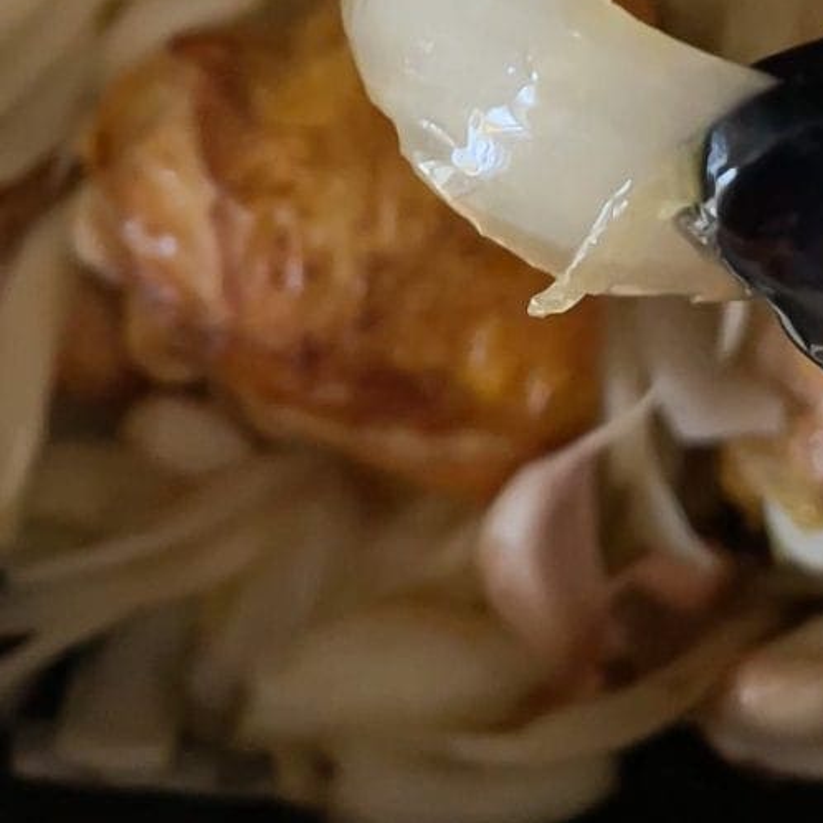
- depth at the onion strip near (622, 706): 48.2 centimeters
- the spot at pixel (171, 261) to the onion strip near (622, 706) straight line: 12.0 centimeters
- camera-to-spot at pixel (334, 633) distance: 48.4 centimeters
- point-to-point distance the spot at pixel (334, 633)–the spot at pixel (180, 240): 8.0 centimeters
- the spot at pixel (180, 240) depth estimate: 48.7 centimeters
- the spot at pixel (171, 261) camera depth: 48.8 centimeters
